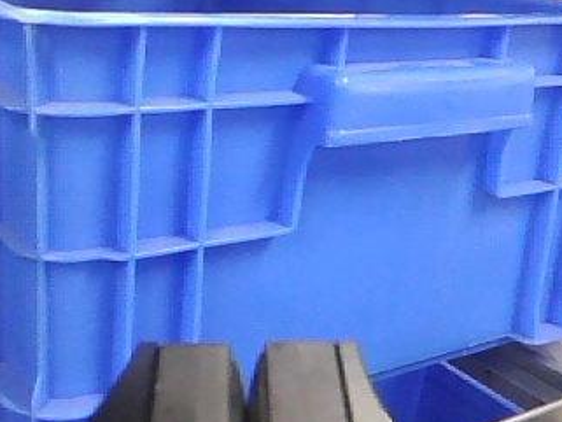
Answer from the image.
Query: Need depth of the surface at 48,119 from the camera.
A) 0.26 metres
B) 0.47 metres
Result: A)
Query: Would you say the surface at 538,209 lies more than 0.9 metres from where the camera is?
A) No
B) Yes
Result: A)
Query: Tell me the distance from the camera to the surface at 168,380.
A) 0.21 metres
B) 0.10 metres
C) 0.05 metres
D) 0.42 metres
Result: B)
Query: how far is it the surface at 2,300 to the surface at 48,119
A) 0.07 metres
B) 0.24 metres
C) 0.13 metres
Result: A)
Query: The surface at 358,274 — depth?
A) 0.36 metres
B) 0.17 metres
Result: A)
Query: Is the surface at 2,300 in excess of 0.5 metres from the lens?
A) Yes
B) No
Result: B)
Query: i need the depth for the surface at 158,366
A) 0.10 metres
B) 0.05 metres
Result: A)
